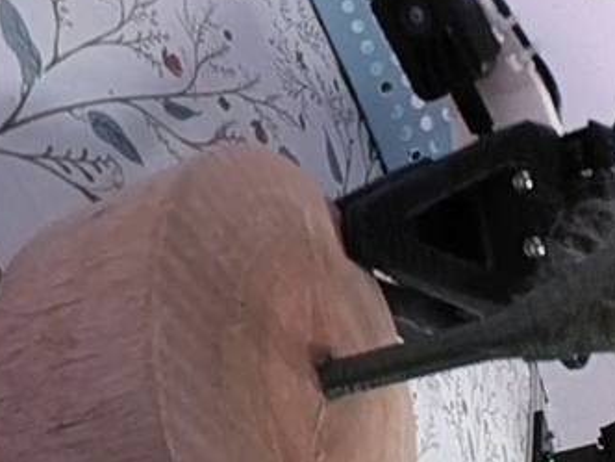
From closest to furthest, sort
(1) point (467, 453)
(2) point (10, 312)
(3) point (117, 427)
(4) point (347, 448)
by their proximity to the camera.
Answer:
(3) point (117, 427) → (2) point (10, 312) → (4) point (347, 448) → (1) point (467, 453)

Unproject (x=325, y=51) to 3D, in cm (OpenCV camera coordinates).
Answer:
(1.3, -11.4, 39.2)

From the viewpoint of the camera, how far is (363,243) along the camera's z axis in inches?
6.53

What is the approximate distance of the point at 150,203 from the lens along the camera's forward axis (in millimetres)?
109

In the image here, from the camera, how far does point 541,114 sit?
0.740ft

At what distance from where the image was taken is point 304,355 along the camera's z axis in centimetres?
12.8

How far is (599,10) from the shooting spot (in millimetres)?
651

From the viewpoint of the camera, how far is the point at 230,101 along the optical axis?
24.8cm

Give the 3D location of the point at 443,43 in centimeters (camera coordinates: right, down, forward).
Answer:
(5.2, -6.9, 22.7)

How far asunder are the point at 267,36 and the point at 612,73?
0.528m

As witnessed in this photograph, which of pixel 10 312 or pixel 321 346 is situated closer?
pixel 10 312

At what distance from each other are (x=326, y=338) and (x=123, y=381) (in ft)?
0.189

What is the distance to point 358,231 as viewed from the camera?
0.166m

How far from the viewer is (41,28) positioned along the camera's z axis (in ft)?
0.523

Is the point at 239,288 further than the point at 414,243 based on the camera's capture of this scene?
No

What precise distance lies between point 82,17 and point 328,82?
0.698ft

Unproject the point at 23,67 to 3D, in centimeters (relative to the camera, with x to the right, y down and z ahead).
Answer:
(-7.3, -4.3, 14.8)

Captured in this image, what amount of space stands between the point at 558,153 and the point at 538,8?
1.837ft

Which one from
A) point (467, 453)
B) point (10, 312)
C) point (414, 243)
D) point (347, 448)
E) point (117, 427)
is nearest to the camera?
point (117, 427)

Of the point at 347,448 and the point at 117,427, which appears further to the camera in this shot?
the point at 347,448

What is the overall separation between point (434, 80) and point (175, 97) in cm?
9.8

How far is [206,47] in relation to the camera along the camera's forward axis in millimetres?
245

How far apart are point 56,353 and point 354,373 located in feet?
0.200
